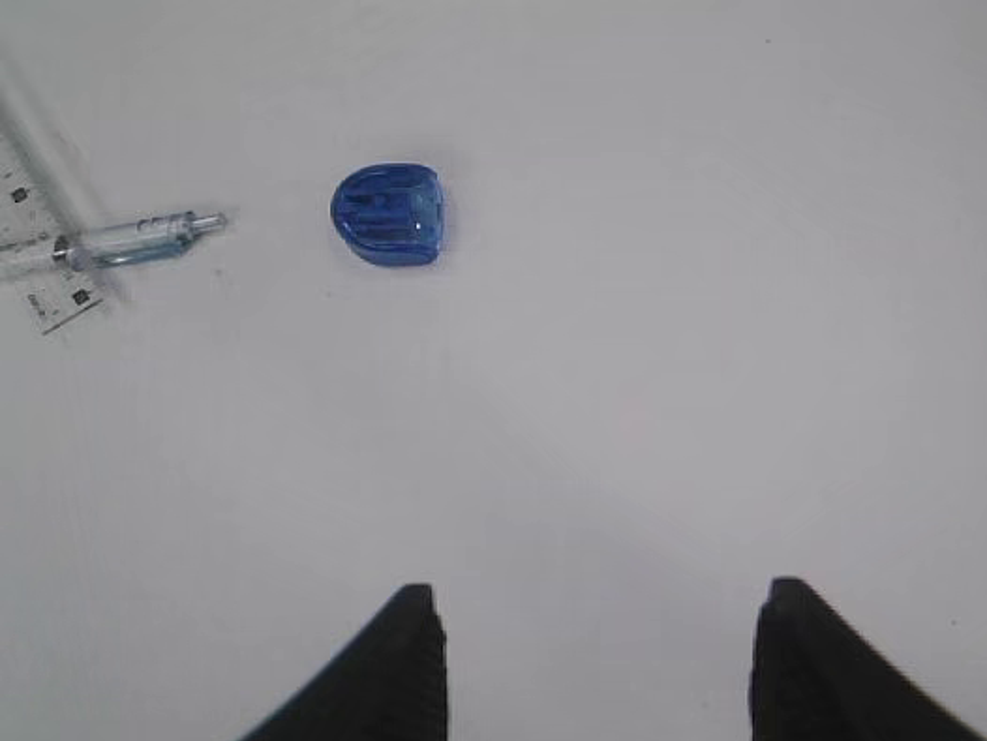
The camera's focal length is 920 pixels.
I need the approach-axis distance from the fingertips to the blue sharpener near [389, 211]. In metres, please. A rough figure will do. 0.25
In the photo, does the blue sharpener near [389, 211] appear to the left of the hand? yes
